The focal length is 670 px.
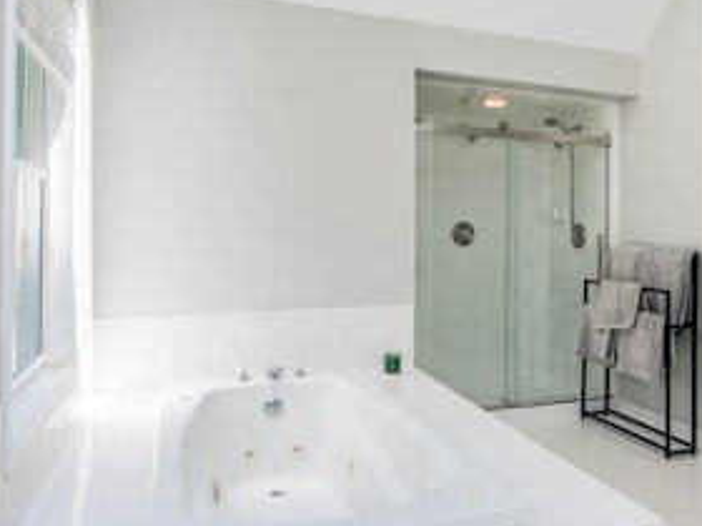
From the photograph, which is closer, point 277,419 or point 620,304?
point 277,419

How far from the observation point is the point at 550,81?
3445 millimetres

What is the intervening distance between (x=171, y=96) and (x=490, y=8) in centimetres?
154

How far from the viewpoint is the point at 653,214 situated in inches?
139

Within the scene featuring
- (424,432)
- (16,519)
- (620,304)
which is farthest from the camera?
(620,304)

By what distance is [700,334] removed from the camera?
3207 millimetres

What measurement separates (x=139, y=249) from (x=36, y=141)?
97cm

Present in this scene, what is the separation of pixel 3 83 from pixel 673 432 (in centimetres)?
335

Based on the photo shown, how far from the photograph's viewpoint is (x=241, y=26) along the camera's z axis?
3.06m

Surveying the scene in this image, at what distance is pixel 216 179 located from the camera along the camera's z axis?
10.1 ft

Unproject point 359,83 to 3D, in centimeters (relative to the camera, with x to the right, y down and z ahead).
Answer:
(6, -85, 318)

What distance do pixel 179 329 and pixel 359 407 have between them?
890 millimetres

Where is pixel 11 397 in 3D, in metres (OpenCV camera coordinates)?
(-0.67, 0.27, 1.59)

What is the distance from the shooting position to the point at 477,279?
3874 mm

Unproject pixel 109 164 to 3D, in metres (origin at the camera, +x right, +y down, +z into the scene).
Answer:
(-0.94, -0.41, 2.98)

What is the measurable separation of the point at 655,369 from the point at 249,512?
2011 millimetres

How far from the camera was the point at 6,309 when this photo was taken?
1.46 meters

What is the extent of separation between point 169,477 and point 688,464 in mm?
2452

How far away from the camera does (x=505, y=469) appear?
6.32 feet

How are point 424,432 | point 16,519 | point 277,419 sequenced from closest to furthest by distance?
point 16,519 < point 424,432 < point 277,419

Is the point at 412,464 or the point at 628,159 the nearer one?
the point at 412,464

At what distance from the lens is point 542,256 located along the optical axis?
3.96 metres

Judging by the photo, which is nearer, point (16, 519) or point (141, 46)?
point (16, 519)
